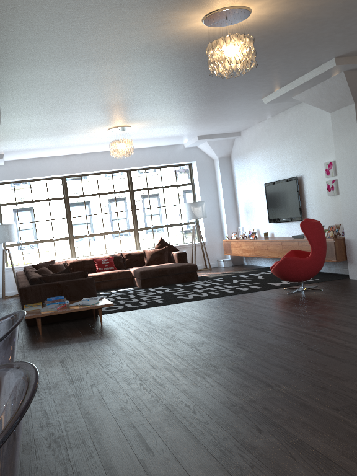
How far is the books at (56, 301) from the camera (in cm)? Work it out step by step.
Opposite edges: (44, 302), (66, 300)
Physical span: about 30.4 cm
Span in the image = sqrt((66 - 44)^2 + (302 - 300)^2) = 22 px
Focal length: about 550 px
Distance from the camera = focal length * physical span / span in the image = 550 * 30.4 / 22 = 760.0 cm
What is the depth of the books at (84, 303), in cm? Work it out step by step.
Opposite edges: (70, 304), (99, 302)
Physical span: about 37.2 cm
Span in the image = sqrt((99 - 70)^2 + (304 - 302)^2) = 29 px
Distance from the camera = focal length * physical span / span in the image = 550 * 37.2 / 29 = 705.5 cm
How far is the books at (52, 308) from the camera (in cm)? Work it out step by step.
Opposite edges: (40, 309), (66, 306)
Physical span: about 33.0 cm
Span in the image = sqrt((66 - 40)^2 + (309 - 306)^2) = 26 px
Distance from the camera = focal length * physical span / span in the image = 550 * 33.0 / 26 = 698.1 cm
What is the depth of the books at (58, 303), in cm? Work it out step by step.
Opposite edges: (44, 304), (69, 300)
Physical span: about 34.7 cm
Span in the image = sqrt((69 - 44)^2 + (304 - 300)^2) = 25 px
Distance from the camera = focal length * physical span / span in the image = 550 * 34.7 / 25 = 763.4 cm
